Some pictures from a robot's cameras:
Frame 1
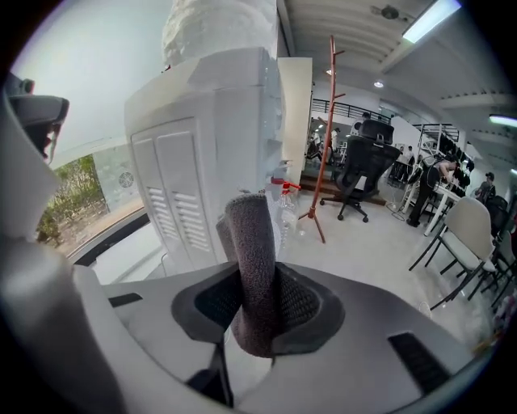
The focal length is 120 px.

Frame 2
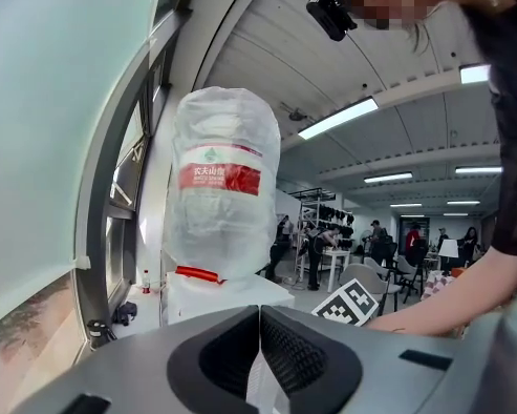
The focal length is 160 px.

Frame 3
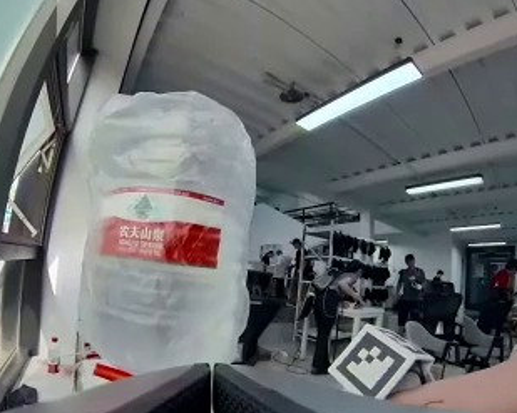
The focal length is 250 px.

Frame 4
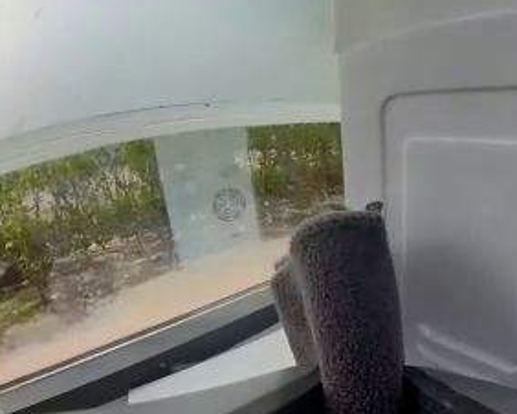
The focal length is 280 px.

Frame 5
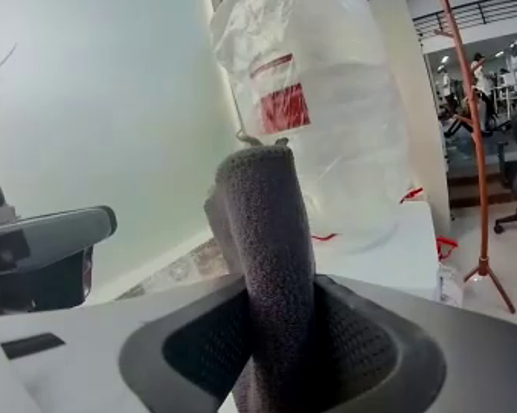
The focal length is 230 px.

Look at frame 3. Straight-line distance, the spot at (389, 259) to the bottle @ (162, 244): 499 centimetres.
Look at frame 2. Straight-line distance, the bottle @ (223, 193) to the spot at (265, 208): 11 centimetres.
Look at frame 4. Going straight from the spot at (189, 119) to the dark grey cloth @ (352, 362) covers 50 centimetres.
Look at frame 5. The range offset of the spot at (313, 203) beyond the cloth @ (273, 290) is 25 centimetres.
